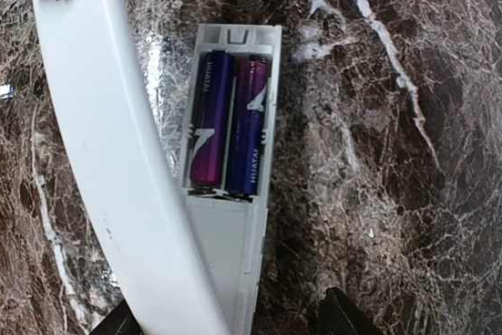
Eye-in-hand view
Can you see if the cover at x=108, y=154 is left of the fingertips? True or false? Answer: true
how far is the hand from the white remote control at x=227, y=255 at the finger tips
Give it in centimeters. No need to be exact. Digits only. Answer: 2
